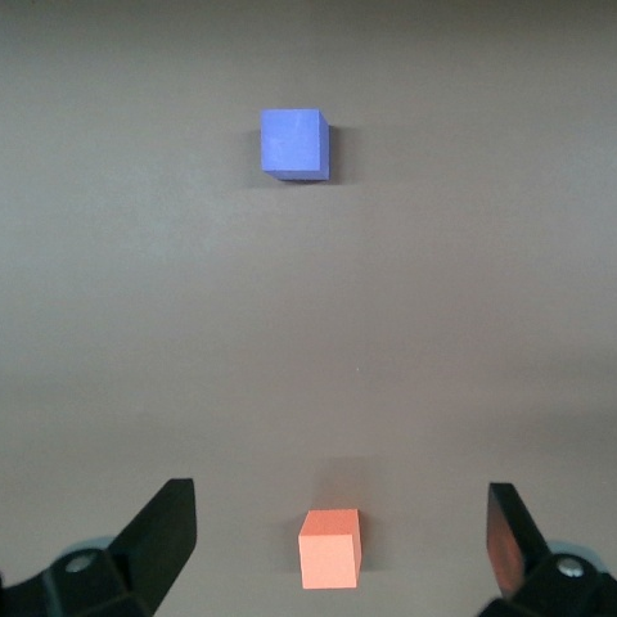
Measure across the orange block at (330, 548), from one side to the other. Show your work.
Actual size ≈ 6.8 cm
Edge pixels: (300, 548), (360, 548)
Size in the image = 360 - 300 = 60 px
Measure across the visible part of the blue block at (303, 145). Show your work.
Actual size ≈ 7.0 cm
Edge pixels: (261, 145), (329, 145)
Size in the image = 329 - 261 = 68 px
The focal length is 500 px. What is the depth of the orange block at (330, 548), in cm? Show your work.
Depth = focal length * actual size / size in the image = 500 * 6.8 / 60 = 56.7 cm
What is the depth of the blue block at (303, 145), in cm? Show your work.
Depth = focal length * actual size / size in the image = 500 * 7.0 / 68 = 51.5 cm
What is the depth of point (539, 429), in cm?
58.2
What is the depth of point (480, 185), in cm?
55.5
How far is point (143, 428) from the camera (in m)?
0.605
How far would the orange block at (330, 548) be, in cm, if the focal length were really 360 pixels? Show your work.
Depth = focal length * actual size / size in the image = 360 * 6.8 / 60 = 40.8 cm
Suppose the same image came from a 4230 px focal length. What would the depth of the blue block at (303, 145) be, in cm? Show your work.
Depth = focal length * actual size / size in the image = 4230 * 7.0 / 68 = 435.4 cm
